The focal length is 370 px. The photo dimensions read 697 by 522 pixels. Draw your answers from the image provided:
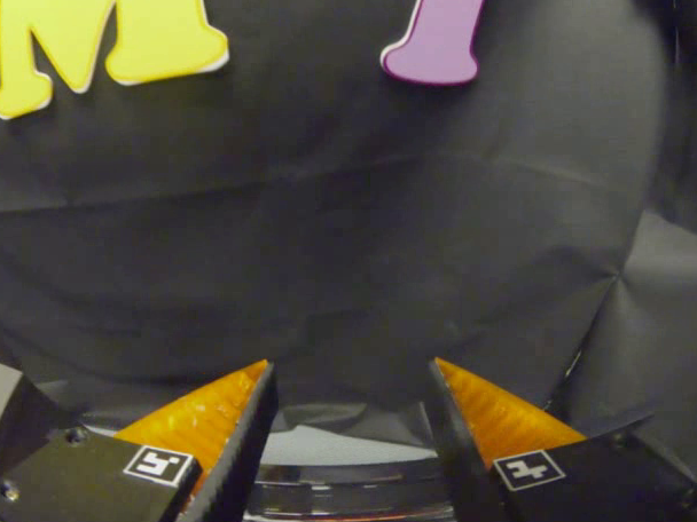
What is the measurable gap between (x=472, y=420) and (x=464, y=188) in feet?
1.460

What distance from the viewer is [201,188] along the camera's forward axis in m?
0.430

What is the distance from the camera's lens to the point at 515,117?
0.414 meters

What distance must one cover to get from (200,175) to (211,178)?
0.050 ft

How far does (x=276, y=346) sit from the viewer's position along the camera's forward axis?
70.2 cm

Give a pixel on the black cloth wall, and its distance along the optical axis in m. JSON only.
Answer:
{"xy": [306, 208], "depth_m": 0.485}

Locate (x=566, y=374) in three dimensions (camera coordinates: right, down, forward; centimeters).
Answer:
(44.0, 28.3, 62.9)

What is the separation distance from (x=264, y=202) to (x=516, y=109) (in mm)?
361

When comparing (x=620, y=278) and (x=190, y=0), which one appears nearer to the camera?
(x=190, y=0)

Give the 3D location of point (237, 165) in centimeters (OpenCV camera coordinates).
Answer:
(-13.5, -13.0, 41.9)

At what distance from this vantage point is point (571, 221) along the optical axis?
18.66 inches

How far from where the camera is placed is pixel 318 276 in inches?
22.77

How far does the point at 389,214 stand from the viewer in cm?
51.7

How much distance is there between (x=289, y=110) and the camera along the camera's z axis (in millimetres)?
383

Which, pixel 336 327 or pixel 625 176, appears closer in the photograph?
pixel 625 176

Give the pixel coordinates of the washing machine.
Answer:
(352, 493)

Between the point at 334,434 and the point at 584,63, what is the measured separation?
1.189 m

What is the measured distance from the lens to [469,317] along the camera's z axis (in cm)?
66.2

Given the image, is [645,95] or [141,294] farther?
[141,294]
